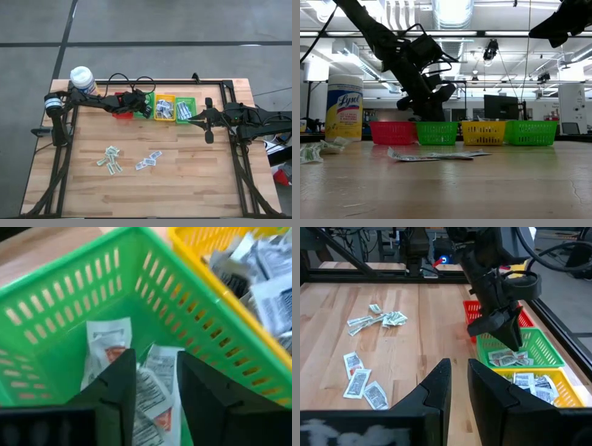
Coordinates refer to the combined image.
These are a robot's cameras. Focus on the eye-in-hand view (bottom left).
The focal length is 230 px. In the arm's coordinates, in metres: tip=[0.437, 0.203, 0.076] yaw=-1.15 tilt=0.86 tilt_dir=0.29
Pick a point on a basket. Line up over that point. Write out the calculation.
Basket: at (68, 349)
Spot straight below the gripper: (145, 380)
Gap right in the image ≈ -0.050 m
Gap up in the image ≈ 0.022 m
Image right, in the arm's axes = (cos(yaw), sin(yaw)) = (cos(-1.15), sin(-1.15)) = (0.408, -0.913)
Image up, in the arm's axes = (-sin(yaw), cos(yaw)) = (0.913, 0.408)
Move = gap right * image right + gap up * image up = -0.050 * (0.408, -0.913) + 0.022 * (0.913, 0.408) = (0.000, 0.055) m
Target = tip + move = (0.437, 0.203) + (0.000, 0.055) = (0.437, 0.258) m
Length of the move = sqrt(0.000^2 + 0.055^2) = 0.055 m
Lined up already (within 0.02 m)? 0.055 >= 0.02, so no
